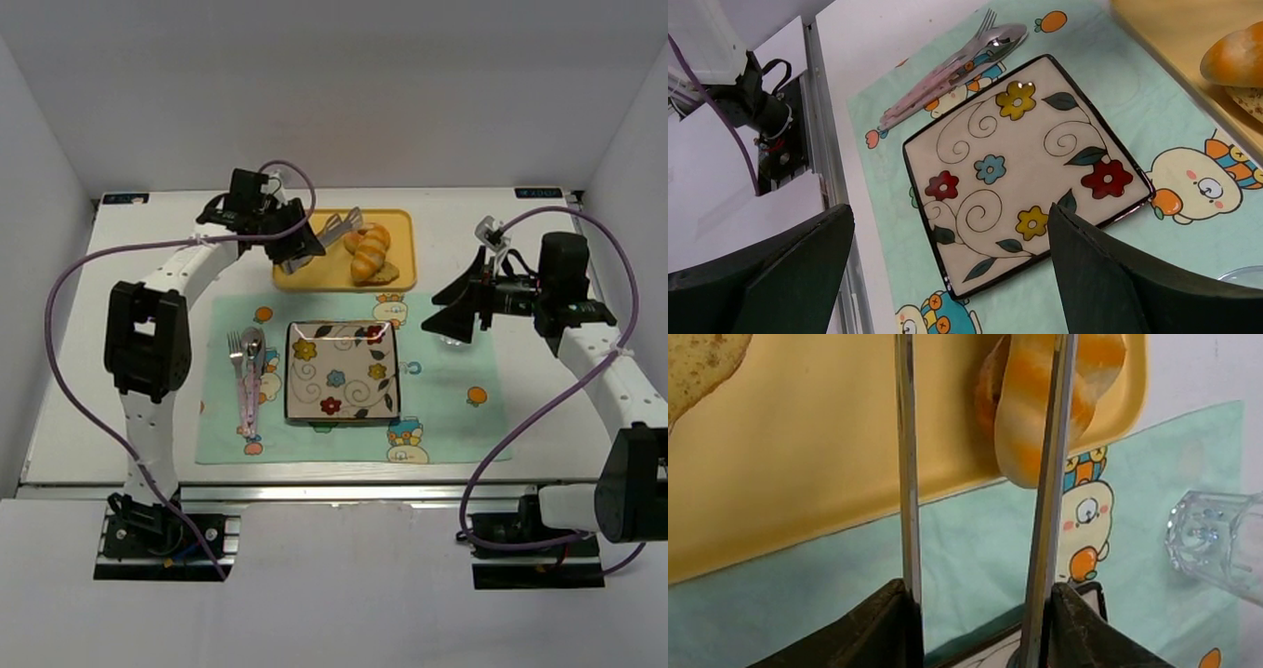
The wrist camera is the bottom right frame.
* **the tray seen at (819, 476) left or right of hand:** Left
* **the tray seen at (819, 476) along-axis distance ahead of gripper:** 8.1 centimeters
